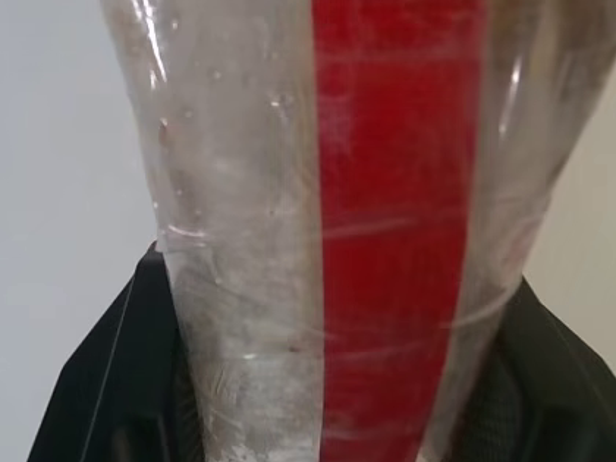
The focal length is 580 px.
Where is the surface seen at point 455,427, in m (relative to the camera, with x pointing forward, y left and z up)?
(0.075, -0.018, -0.024)

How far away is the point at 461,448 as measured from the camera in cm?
7.6

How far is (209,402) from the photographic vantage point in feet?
0.239

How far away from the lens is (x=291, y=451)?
72mm

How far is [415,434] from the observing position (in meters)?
0.072

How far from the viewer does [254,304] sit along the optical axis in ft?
0.209

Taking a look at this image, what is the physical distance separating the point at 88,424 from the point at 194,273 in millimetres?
19

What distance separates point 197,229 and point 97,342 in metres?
0.020

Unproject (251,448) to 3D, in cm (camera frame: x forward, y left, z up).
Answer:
(7.4, 0.7, -2.7)

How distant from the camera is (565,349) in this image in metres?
0.070

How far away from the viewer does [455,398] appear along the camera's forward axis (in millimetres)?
72

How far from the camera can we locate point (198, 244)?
2.45 inches

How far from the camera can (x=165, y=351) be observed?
6.6 centimetres

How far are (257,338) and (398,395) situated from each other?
17mm

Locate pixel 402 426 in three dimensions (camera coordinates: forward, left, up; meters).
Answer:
(0.070, -0.011, -0.023)
